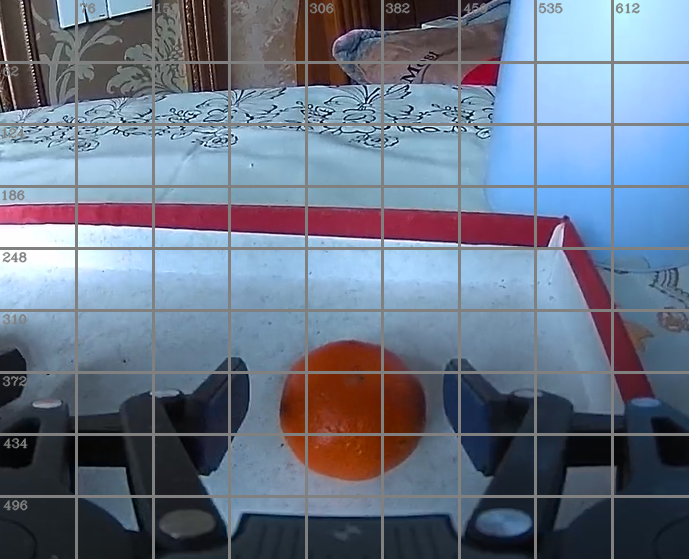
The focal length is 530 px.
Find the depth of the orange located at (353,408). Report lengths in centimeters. 14.6
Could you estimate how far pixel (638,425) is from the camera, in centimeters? 7.8
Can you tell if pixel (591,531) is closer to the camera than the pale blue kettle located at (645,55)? Yes.
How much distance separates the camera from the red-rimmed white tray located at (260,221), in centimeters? 23.8
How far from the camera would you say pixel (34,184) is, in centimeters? 34.9
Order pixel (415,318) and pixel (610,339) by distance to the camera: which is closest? pixel (610,339)
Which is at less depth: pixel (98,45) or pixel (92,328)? pixel (92,328)
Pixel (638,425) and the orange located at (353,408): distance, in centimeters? 8.3
